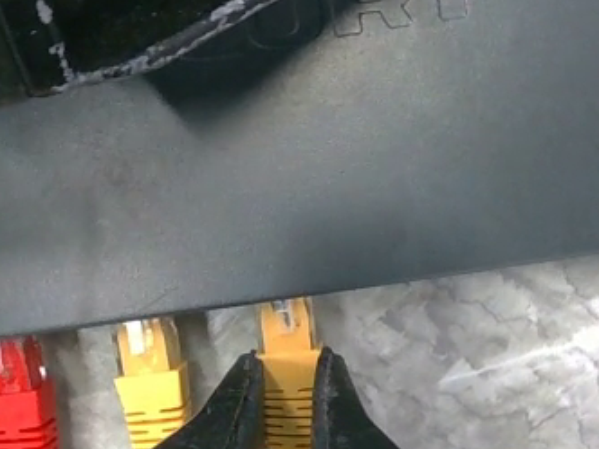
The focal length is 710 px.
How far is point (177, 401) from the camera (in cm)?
14.1
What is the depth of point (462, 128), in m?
0.124
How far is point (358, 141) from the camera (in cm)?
12.5
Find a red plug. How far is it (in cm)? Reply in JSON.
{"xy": [15, 388], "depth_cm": 14.2}
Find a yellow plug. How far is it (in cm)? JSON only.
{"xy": [154, 374], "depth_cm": 14.0}
